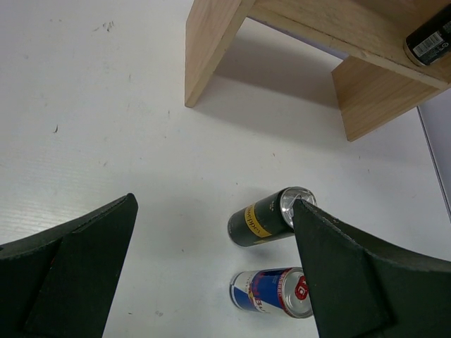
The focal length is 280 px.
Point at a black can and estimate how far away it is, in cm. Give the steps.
Location: (263, 222)
Edge pixels: (263, 198), (282, 238)
Size in the image = √((282 − 263)² + (238 − 198)²) = 44 px
True size ≈ 5.2 cm
Depth = focal length × true size / size in the image = 280 × 5.2 / 44 = 33.1 cm
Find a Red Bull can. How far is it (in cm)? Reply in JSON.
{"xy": [276, 290], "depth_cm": 29.6}
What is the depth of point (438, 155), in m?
0.814
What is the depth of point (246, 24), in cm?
62.0
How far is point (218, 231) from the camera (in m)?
0.422
